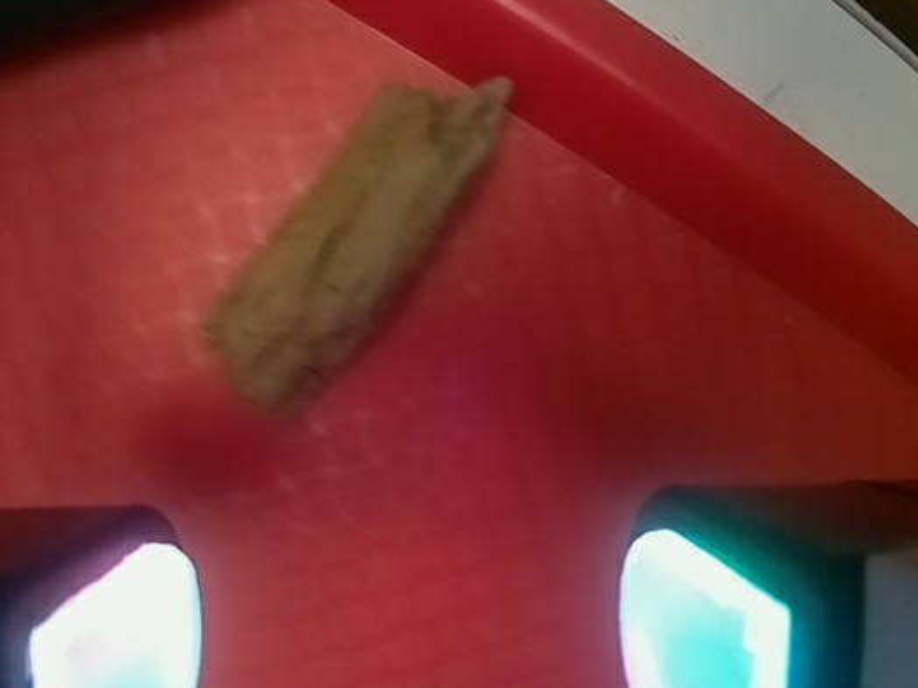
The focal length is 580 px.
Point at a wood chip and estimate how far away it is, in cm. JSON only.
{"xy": [305, 301], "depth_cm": 9.1}
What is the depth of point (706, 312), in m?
0.11
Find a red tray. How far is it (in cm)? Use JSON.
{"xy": [663, 298], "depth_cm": 11.1}
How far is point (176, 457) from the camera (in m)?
0.11
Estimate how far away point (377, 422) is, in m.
0.11
